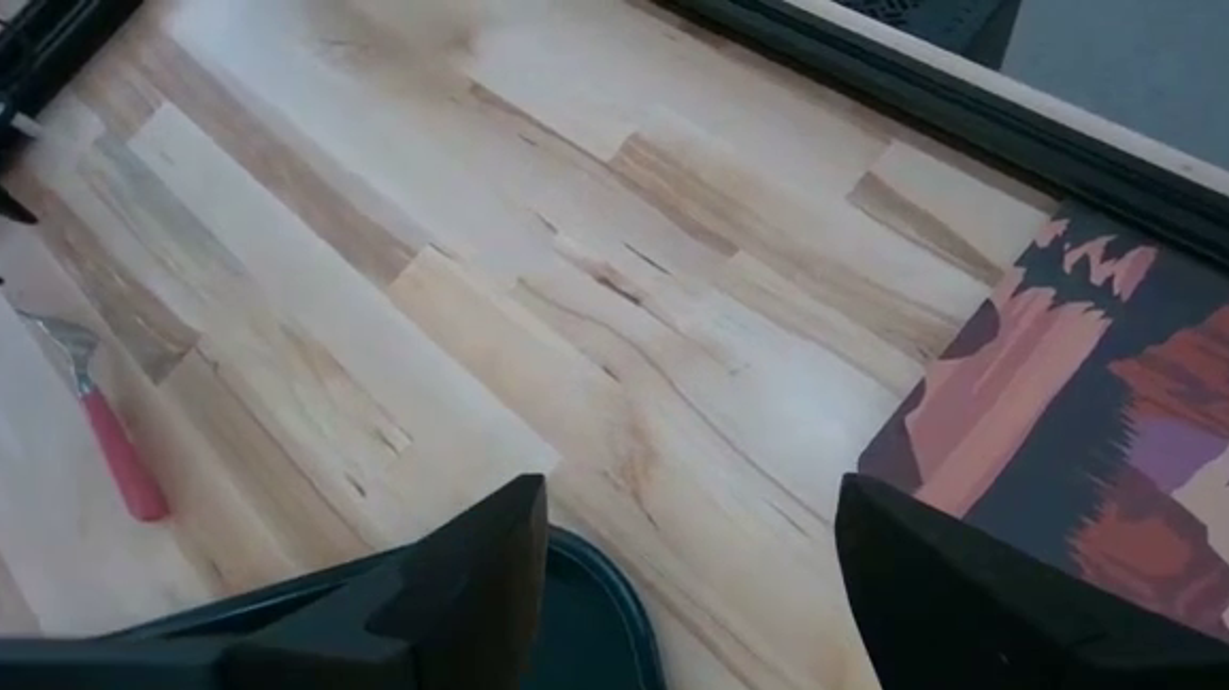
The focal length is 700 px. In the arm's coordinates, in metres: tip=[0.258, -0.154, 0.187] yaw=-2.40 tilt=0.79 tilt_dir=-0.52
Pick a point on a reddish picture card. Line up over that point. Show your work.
Reddish picture card: pixel (1134, 416)
Where the gripper would land: (796, 610)
Error right in the picture ≈ 0.136 m
Error up in the picture ≈ 0.068 m
Picture right, in the arm's axes = (cos(yaw), sin(yaw)) = (cos(-2.40), sin(-2.40)) = (-0.737, -0.675)
Picture up, in the arm's axes = (-sin(yaw), cos(yaw)) = (0.675, -0.737)
Move = error right * picture right + error up * picture up = 0.136 * (-0.737, -0.675) + 0.068 * (0.675, -0.737) = (-0.054, -0.142) m
Goal = tip + move = (0.258, -0.154) + (-0.054, -0.142) = (0.204, -0.296) m
Length of the move = sqrt((-0.054)^2 + (-0.142)^2) = 0.152 m
Lined up to begin with (within 0.02 m)? 0.152 >= 0.02, so no
